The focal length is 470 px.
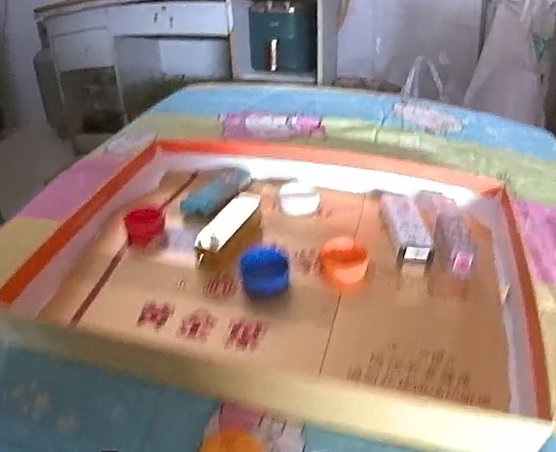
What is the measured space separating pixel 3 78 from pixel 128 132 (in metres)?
2.625

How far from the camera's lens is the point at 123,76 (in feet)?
6.199

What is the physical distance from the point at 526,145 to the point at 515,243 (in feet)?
0.979

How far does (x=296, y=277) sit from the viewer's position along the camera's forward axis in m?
0.287

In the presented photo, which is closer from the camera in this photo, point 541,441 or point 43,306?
point 541,441

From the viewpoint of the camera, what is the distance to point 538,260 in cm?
32.2

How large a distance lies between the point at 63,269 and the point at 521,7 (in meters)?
1.523

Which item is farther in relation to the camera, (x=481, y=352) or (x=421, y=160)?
(x=421, y=160)

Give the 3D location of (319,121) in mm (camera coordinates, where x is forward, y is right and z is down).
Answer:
(539, 49, -122)

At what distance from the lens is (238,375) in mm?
199

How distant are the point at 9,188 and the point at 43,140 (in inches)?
21.81

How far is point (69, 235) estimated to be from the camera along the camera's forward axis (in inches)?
12.02

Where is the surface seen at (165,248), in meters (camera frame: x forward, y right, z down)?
(0.311, -0.075, 0.014)

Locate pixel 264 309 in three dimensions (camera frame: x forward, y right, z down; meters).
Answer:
(0.265, -0.007, 0.047)

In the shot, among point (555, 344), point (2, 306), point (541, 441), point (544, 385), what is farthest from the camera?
point (555, 344)

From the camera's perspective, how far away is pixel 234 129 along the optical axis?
1.715ft

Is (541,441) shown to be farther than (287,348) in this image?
No

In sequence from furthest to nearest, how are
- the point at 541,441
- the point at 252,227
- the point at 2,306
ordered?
the point at 252,227 → the point at 2,306 → the point at 541,441

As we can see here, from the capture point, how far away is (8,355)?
0.781 ft

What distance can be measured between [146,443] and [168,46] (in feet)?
6.849

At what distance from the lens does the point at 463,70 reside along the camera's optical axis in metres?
1.875

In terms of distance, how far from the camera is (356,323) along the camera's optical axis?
0.257 metres

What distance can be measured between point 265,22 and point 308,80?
0.914ft
